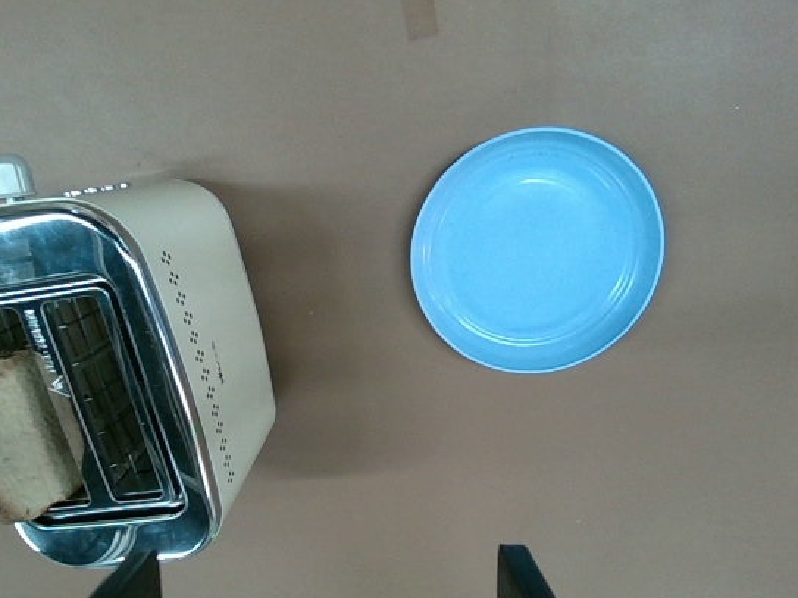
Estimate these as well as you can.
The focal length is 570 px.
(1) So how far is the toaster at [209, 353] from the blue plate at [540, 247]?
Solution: 275 millimetres
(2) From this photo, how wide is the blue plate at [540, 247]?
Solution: 201 millimetres
